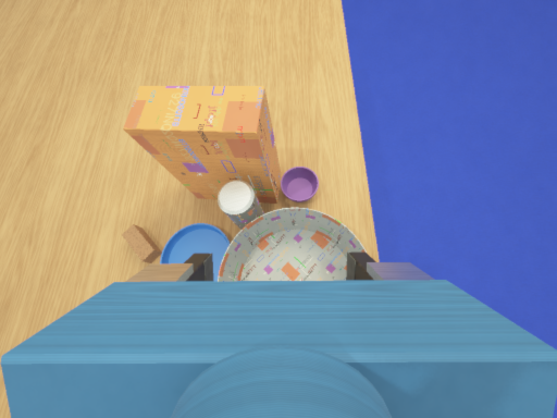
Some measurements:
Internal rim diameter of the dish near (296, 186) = 0.07m
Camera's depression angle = 69°
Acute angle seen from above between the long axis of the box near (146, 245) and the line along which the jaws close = 45°
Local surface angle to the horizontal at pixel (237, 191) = 0°
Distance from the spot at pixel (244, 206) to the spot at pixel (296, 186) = 0.17m
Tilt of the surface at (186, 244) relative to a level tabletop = 0°
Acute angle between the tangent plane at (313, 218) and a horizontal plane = 84°
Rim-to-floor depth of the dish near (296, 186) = 0.03m
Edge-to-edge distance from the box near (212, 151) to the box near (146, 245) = 0.12m
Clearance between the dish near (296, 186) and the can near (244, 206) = 0.05m
